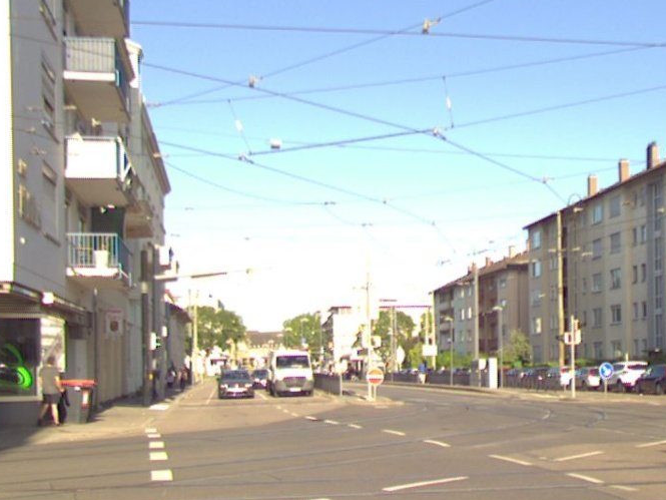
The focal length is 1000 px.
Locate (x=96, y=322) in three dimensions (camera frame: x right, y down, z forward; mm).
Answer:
(-8835, 2697, 37793)

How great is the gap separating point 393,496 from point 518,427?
11.4 m

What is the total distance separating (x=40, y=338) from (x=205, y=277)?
15375 millimetres

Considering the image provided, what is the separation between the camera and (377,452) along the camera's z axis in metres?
15.2

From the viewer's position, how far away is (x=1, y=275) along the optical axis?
2200cm

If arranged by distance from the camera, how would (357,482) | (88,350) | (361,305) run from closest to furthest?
(357,482) → (88,350) → (361,305)

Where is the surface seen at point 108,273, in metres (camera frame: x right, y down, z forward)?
(-6.47, 0.70, 29.35)

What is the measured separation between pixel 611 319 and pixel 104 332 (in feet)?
164

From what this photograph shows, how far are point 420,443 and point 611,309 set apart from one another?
6452 cm

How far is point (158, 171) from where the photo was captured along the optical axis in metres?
71.3

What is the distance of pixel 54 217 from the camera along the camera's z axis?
2855cm

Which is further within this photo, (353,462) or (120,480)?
(353,462)

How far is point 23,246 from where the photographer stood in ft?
78.0

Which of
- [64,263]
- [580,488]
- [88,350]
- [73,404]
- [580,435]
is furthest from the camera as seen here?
[88,350]

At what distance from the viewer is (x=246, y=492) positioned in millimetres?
10739

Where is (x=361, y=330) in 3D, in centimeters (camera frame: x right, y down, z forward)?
(124, 335, 4254)

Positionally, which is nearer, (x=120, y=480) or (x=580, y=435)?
(x=120, y=480)

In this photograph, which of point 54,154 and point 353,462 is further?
point 54,154

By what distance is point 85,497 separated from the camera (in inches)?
415

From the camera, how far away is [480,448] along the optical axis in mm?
15313

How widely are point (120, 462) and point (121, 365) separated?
3319cm

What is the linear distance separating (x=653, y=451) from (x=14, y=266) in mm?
14818

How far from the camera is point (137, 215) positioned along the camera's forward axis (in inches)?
1716
